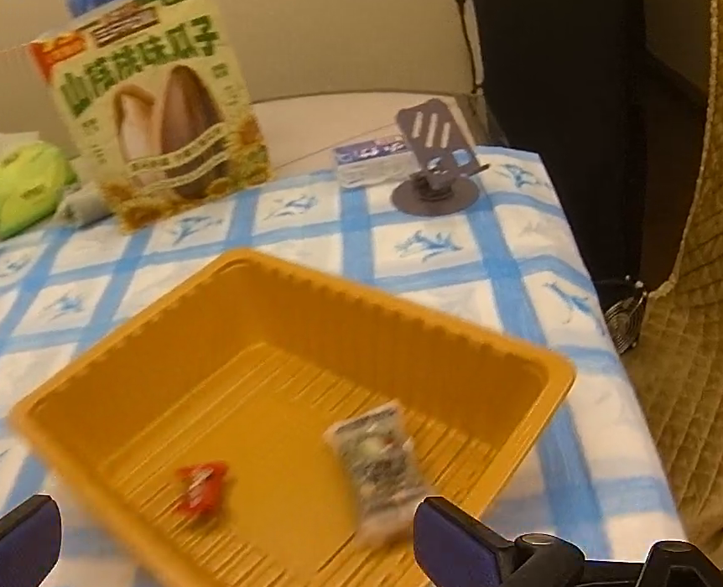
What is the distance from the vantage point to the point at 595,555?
0.291 m

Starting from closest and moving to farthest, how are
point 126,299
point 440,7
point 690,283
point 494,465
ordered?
point 494,465
point 126,299
point 690,283
point 440,7

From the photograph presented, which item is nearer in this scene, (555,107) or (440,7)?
(555,107)

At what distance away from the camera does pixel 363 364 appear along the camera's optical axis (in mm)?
407

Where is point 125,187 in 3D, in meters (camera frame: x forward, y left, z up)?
(0.641, 0.251, 0.119)

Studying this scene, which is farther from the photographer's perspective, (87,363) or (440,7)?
(440,7)

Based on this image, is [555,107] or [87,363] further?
[555,107]

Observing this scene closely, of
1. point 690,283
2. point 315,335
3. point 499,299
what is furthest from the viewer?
point 690,283

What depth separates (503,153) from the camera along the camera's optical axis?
0.669m

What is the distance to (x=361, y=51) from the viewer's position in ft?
4.122

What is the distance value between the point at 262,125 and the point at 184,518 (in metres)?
0.643

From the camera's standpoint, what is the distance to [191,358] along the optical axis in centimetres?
43.4

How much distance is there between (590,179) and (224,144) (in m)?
0.666

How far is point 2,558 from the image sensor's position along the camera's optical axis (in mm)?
88

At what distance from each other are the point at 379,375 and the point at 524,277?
158mm

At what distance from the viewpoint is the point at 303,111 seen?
0.881 m

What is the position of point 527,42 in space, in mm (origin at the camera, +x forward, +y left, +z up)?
(925, -277, 398)

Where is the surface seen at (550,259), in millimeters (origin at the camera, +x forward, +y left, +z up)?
(502, -156, 30)

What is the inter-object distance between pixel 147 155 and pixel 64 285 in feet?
0.541

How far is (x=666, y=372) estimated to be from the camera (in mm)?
811

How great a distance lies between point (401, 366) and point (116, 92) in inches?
16.46

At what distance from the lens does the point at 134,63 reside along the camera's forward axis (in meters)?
0.580

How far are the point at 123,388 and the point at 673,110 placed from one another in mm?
2968
